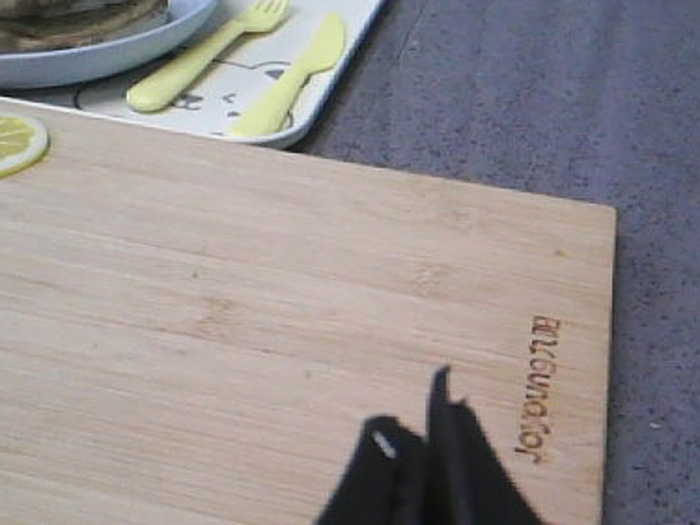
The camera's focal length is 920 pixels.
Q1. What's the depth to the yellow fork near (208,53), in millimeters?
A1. Estimated at 522 mm.

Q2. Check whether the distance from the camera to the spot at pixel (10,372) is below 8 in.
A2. no

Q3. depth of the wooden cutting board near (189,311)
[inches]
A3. Its depth is about 13.4 in.

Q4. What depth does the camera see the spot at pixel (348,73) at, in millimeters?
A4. It's about 532 mm away.

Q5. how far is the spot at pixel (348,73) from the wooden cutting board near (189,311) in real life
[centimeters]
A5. About 23.7 cm apart.

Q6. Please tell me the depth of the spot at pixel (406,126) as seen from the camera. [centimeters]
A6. 48.7 cm.

